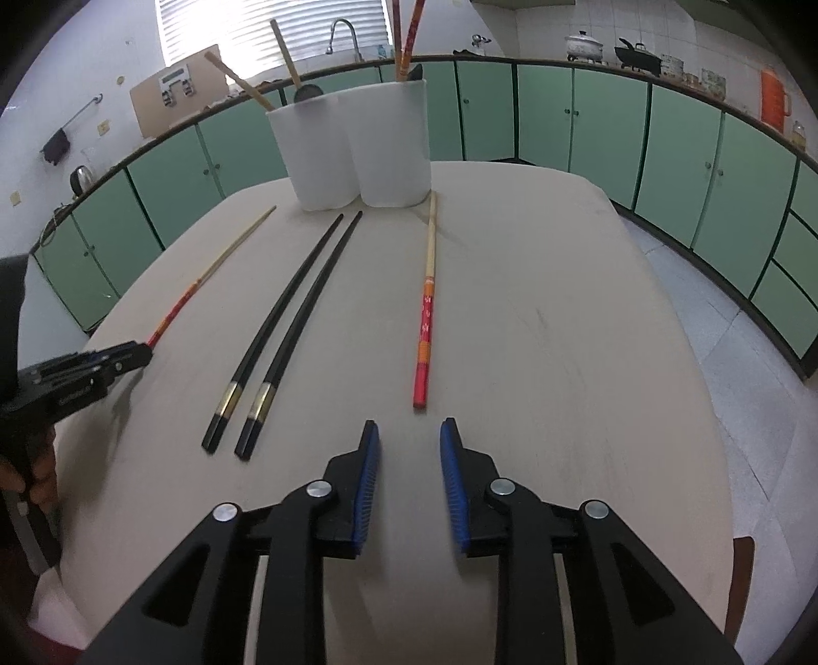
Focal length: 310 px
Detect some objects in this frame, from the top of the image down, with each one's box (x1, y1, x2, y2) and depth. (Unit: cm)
- green cabinet: [456, 61, 515, 161]; 134.8 cm
- green cabinet: [380, 62, 463, 161]; 138.6 cm
- green cabinet: [517, 64, 573, 171]; 122.7 cm
- white utensil holder: [337, 80, 431, 208]; 21.2 cm
- green cabinet: [199, 91, 287, 196]; 111.9 cm
- white utensil holder: [267, 94, 360, 211]; 23.0 cm
- green cabinet: [127, 126, 222, 247]; 106.9 cm

